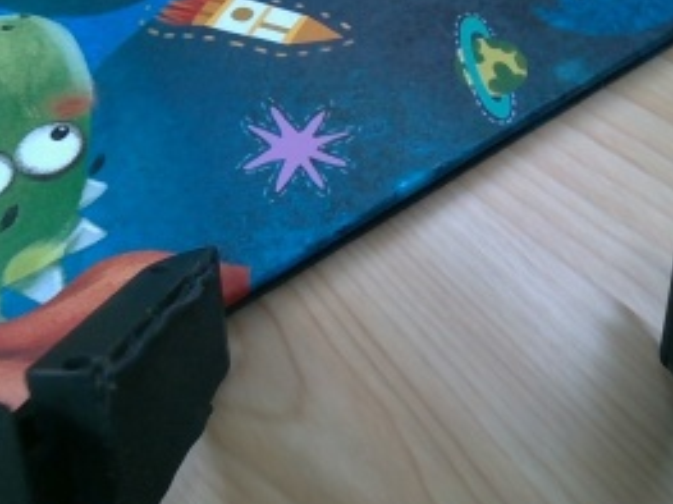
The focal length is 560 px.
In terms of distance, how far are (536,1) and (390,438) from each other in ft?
0.35

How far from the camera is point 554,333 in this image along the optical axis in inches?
4.02

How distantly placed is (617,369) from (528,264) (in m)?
0.03

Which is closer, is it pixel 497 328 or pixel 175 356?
pixel 175 356

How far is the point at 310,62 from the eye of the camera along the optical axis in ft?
0.41

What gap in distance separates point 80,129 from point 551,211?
0.327 ft

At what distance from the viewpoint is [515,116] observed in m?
0.11

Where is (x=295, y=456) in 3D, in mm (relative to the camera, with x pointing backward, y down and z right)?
(-98, 35, -7)

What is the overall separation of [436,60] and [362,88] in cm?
1.8

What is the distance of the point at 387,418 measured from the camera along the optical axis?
0.324 ft

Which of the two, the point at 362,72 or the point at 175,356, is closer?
the point at 175,356

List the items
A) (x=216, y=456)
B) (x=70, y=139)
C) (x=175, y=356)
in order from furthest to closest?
(x=70, y=139), (x=216, y=456), (x=175, y=356)

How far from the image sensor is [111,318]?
72 millimetres

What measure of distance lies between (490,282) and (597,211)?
0.03 m

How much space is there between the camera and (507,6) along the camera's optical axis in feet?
0.42

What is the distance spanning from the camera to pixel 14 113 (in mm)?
124

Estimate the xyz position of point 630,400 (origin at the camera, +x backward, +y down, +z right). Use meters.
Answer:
(-0.096, 0.027, 0.053)

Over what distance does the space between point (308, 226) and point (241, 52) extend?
0.170ft

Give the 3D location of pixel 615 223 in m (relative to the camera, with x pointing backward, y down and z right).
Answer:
(-0.111, -0.006, 0.058)

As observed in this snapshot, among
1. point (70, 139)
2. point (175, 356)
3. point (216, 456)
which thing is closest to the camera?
point (175, 356)

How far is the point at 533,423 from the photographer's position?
96 mm

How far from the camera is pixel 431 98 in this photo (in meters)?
0.12
